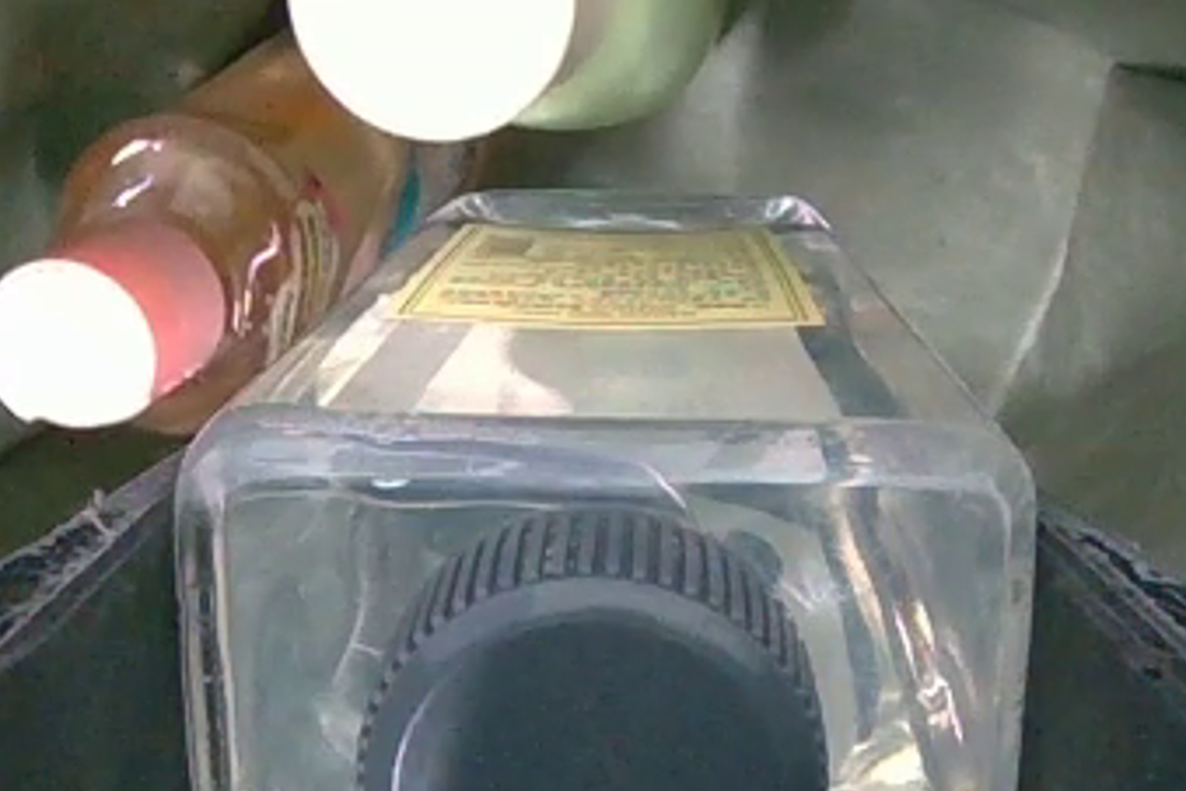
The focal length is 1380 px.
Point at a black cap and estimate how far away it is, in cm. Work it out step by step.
Location: (596, 775)
Opposite edges: (362, 745), (823, 745)
Apparent size = 823 - 362 = 461 px
True size ≈ 3.3 cm
Depth = focal length × true size / apparent size = 1380 × 3.3 / 461 = 9.9 cm
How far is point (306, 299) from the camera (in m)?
0.273
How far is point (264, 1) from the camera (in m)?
0.347
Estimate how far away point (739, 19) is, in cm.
39.0
